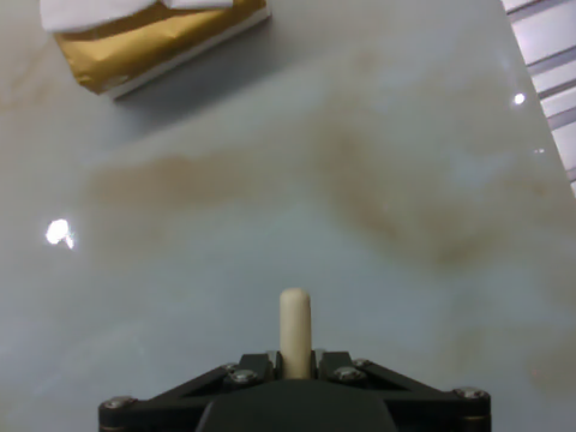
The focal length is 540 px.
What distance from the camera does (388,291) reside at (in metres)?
0.385

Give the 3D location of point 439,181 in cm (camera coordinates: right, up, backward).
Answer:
(10.6, 2.4, -37.6)

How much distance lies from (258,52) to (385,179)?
127mm

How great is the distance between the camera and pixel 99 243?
407 mm

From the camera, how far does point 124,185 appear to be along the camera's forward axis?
1.319 ft

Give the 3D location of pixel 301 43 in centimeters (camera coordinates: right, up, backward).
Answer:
(1.0, 12.1, -38.0)

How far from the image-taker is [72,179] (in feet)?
1.333

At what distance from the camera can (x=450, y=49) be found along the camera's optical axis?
368 mm

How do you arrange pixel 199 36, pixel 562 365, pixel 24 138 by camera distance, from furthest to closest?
pixel 24 138 → pixel 562 365 → pixel 199 36

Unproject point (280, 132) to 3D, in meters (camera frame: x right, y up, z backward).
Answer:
(-0.006, 0.060, -0.386)

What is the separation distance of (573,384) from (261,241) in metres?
0.241

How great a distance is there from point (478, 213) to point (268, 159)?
15.2cm

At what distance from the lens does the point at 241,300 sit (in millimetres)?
397

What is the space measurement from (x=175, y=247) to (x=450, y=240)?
0.198 m

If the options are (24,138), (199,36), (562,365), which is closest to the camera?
(199,36)

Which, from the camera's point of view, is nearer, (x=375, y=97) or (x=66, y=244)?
(x=375, y=97)

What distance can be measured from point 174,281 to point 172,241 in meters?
0.029

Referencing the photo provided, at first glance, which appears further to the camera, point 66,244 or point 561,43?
point 66,244

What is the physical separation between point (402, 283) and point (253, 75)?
0.598ft

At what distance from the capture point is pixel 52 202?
0.409 metres

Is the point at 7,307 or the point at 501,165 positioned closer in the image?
the point at 501,165

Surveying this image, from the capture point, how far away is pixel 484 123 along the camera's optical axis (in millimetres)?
370

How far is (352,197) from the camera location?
1.258 ft
